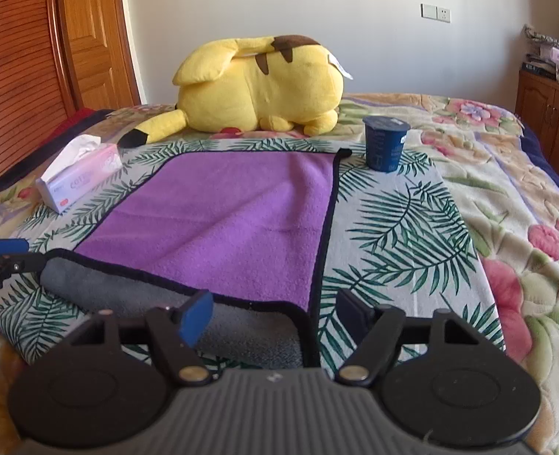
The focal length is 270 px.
Operator: Tell me the distance between the surface at column 215, row 113 and the surface at column 256, row 57.
1) 30.4 cm
2) 15.2 cm
Robot: 2
Operator: So how far away from us is the surface at column 464, row 264 in this picture?
1) 11.0 cm
2) 39.3 cm
3) 20.8 cm
Robot: 3
Operator: What distance is the surface at column 359, row 231 from the camera at?
1) 25.5 cm
2) 12.7 cm
3) 103.0 cm
4) 51.2 cm
Robot: 1
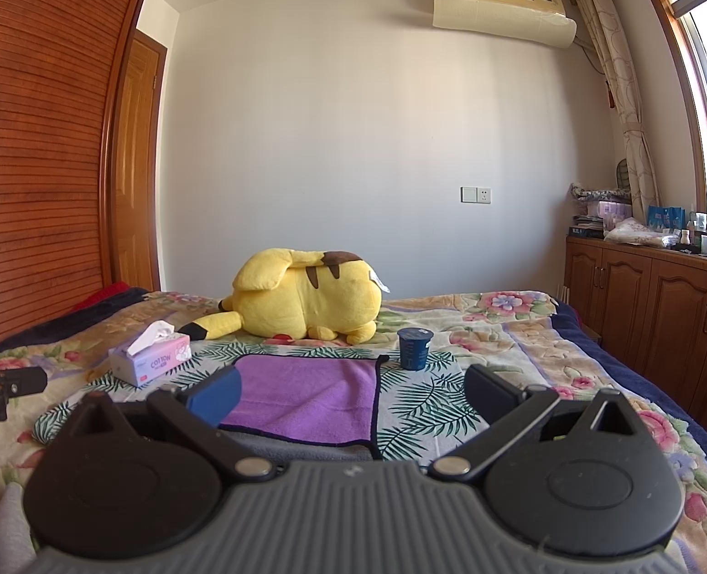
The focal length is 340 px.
Operator: Tell me the distance between the surface at column 207, row 253 and the surface at column 313, row 199.
1) 70.3 cm
2) 125.8 cm
Robot: 1
Operator: So how far away from us is the surface at column 227, row 301 in this picture?
1) 209.8 cm
2) 96.1 cm
Robot: 2
Operator: What distance is the surface at column 594, row 208 from the camera at?
1) 302.4 cm
2) 63.6 cm
3) 138.7 cm
Robot: 3
